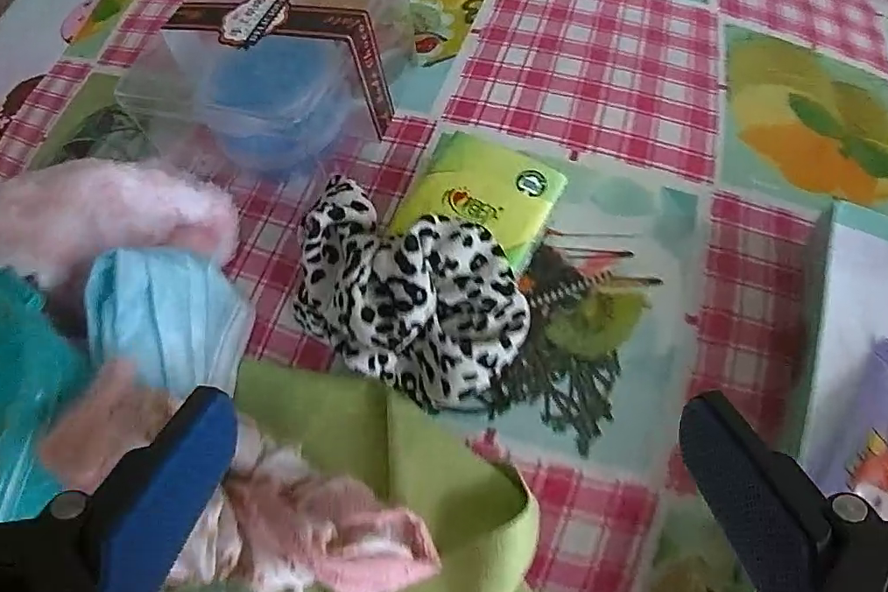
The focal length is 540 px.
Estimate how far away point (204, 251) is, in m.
0.190
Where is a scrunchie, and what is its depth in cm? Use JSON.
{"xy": [418, 291], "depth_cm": 14.3}
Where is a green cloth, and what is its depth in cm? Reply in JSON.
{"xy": [444, 502], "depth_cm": 14.9}
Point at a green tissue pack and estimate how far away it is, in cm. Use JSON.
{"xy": [489, 198], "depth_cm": 18.7}
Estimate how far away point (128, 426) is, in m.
0.106
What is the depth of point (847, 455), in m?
0.134
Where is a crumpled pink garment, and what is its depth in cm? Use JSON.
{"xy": [339, 528], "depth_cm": 12.3}
